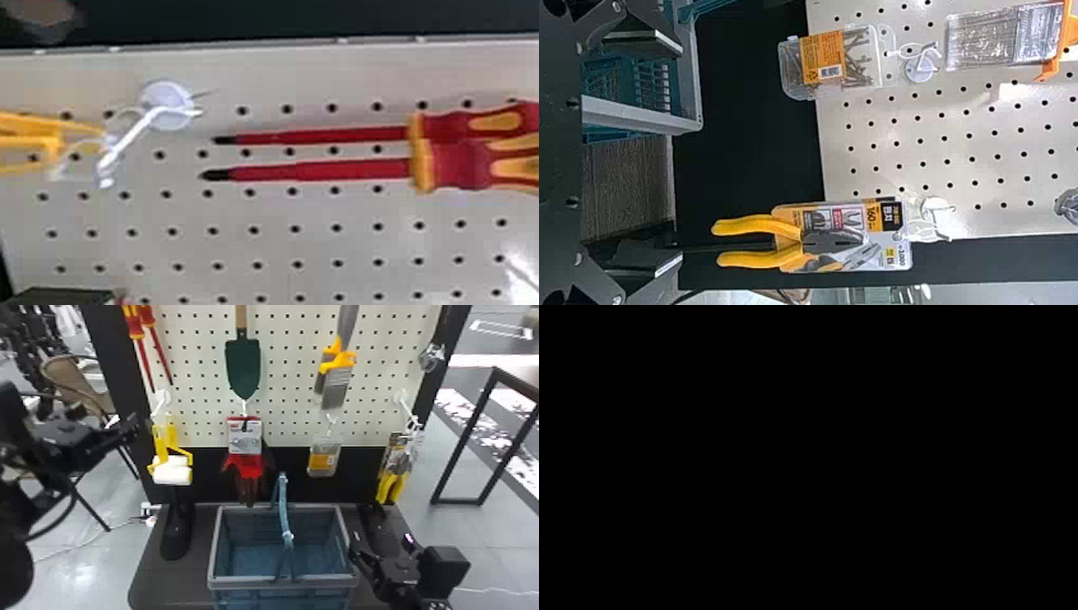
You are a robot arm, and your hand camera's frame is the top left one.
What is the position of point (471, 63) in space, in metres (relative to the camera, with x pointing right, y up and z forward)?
(0.127, 0.056, 0.271)

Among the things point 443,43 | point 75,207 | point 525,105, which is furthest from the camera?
point 75,207

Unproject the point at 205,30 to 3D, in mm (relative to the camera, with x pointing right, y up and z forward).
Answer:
(-43, 84, 323)

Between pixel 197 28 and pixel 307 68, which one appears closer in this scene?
pixel 307 68

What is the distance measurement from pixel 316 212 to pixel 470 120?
0.126 metres

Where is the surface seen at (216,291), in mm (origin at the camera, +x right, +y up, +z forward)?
(-37, -102, 358)

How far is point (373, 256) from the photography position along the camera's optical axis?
330mm

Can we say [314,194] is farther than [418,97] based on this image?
Yes

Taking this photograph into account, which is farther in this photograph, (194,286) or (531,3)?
(194,286)

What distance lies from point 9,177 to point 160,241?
111 mm

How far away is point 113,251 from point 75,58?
139 mm

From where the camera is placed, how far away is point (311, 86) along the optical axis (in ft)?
0.958

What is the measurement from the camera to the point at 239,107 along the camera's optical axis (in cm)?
30.5

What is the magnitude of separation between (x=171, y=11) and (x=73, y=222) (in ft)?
0.540

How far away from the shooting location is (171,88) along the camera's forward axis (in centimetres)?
30.3

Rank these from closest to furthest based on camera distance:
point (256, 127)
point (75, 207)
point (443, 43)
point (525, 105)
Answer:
point (525, 105) < point (443, 43) < point (256, 127) < point (75, 207)

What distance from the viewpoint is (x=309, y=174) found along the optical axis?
0.223 metres

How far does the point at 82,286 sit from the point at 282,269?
5.94 inches

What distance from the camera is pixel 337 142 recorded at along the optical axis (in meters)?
0.281

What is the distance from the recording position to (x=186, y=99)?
30.4 centimetres

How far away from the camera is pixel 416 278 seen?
331 mm

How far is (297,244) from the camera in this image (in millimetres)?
334

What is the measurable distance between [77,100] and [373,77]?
19.2 centimetres
